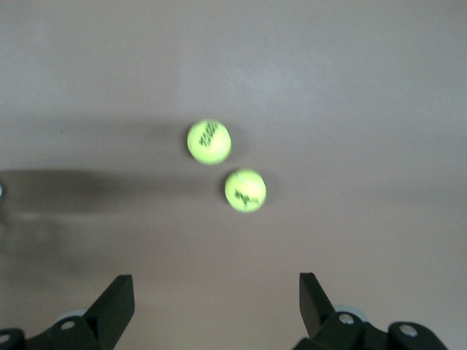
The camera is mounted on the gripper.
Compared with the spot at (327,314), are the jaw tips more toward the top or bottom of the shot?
Top
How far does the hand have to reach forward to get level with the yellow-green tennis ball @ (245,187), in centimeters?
28.4 cm
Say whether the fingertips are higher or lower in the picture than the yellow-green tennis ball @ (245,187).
Lower
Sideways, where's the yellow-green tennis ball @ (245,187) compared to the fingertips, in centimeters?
Right 3.0 cm
